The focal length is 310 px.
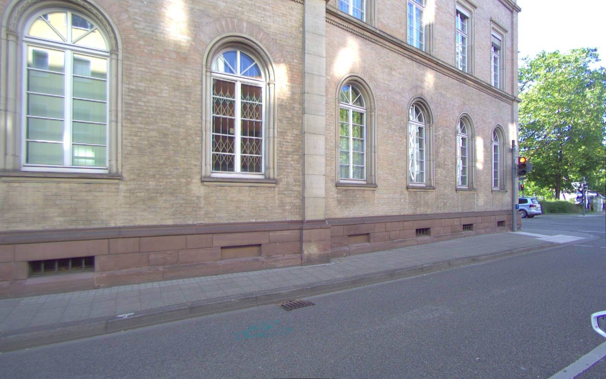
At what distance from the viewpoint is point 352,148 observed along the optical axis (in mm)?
8718

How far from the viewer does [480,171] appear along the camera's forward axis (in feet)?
42.0

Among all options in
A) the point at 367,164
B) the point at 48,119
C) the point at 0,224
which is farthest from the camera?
the point at 367,164

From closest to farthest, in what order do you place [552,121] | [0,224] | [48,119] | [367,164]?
[0,224] → [48,119] → [367,164] → [552,121]

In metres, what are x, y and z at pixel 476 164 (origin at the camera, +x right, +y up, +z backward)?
(6.94, 1.08, -12.60)

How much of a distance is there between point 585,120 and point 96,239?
116ft

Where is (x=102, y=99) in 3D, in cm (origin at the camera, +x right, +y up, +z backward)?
(-350, 153, -536)

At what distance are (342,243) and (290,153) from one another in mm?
2665

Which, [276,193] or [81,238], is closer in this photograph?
[81,238]

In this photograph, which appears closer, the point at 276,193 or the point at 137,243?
the point at 137,243

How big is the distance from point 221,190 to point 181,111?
5.20 ft

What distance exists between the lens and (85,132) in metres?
5.67

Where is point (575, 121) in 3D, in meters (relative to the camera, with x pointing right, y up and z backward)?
(24.17, 6.06, -27.78)

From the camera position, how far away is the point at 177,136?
5.76 meters

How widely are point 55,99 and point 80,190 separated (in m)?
1.77

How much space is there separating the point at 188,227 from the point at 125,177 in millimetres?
1349

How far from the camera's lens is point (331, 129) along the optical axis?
7844 millimetres

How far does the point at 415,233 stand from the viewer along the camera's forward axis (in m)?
10.1

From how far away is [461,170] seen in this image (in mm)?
12687

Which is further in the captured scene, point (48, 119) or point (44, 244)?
point (48, 119)

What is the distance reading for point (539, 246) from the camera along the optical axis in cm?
991

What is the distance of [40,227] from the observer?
480cm

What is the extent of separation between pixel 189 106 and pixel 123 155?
1.43 m
